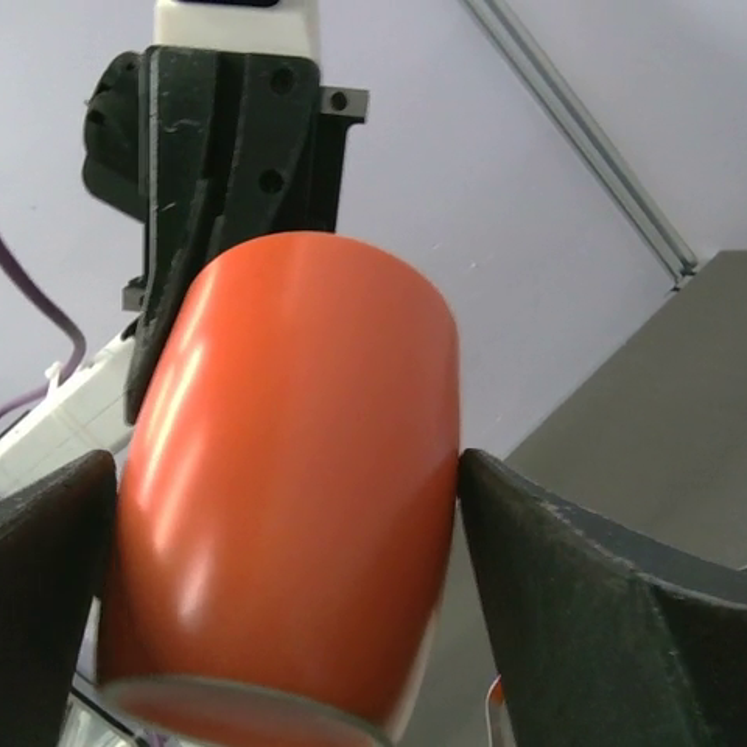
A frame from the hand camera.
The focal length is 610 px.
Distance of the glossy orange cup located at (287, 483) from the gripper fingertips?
roughly 1.6 in

